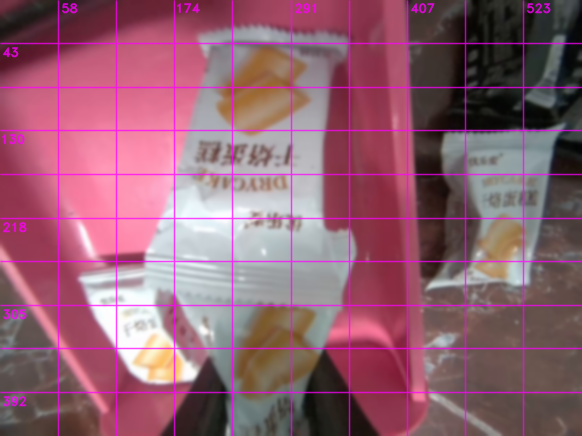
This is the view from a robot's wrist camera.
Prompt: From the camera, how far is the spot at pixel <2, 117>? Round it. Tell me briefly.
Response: Its depth is about 10 centimeters.

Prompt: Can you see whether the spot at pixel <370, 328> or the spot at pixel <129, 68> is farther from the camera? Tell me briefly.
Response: That would be the spot at pixel <370, 328>.

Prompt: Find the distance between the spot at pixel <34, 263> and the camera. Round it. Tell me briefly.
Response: Depth: 11 centimeters.

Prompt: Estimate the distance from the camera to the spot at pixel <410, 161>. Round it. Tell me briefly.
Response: 8 centimeters or so.

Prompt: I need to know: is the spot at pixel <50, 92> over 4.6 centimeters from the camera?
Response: Yes

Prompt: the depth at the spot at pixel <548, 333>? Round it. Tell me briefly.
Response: Close to 16 centimeters.

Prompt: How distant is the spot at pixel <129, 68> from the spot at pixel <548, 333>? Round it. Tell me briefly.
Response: Roughly 26 centimeters in a straight line.

